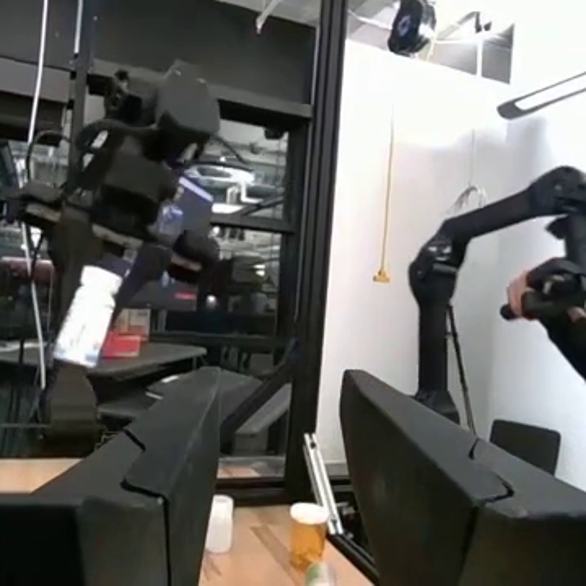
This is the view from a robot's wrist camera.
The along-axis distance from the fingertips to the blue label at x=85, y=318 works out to 0.318 metres.
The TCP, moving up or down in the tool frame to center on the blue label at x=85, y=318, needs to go 0.113 metres down.
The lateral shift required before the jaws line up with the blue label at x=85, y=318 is 0.132 metres to the left.
